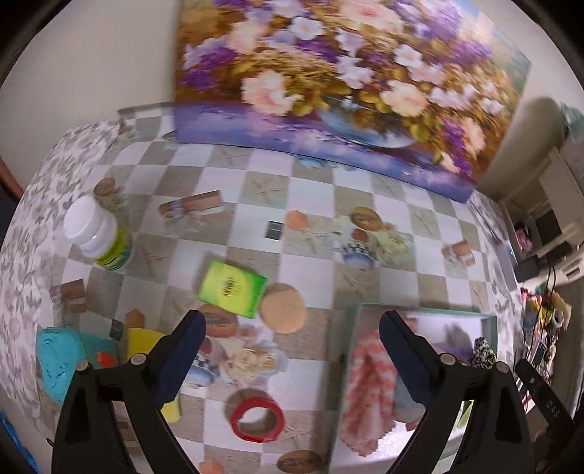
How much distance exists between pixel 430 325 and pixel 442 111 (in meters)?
0.34

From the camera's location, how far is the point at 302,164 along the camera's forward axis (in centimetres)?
33.6

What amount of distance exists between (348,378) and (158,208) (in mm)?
323

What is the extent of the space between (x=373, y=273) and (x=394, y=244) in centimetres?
6.3

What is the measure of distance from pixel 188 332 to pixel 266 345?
158mm

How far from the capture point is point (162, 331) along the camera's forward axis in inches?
8.40

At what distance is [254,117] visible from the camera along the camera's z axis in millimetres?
295

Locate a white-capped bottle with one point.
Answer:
[97, 233]

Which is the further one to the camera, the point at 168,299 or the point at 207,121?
the point at 207,121

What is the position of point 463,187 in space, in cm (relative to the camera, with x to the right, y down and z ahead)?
(35.5, -13.0, 34.6)

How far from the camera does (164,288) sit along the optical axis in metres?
0.23

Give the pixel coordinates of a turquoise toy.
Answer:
(58, 359)

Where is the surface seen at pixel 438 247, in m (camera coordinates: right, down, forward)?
(0.248, -0.005, 0.316)

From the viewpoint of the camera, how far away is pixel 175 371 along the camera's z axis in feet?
0.23

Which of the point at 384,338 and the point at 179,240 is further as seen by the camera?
the point at 179,240

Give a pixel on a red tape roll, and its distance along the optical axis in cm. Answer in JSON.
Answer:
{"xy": [257, 419], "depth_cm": 19.1}

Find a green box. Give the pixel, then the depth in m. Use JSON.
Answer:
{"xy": [232, 290], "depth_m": 0.223}

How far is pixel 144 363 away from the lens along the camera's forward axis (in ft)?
0.20

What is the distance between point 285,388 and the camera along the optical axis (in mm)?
211

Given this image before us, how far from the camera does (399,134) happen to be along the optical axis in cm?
29.4

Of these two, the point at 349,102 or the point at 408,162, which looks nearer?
the point at 349,102
